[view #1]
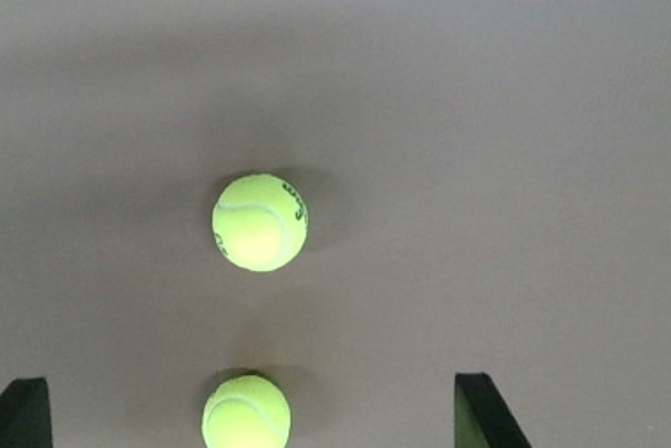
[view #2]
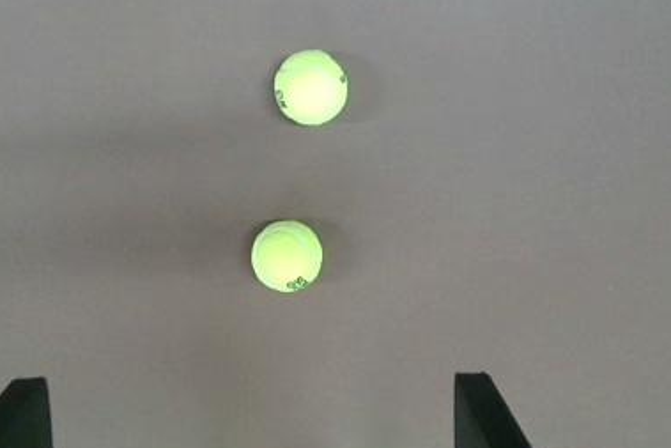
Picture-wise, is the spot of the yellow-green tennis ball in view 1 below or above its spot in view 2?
below
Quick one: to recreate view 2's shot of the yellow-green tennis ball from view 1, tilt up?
no
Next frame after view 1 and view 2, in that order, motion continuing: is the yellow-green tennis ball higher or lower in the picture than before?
higher
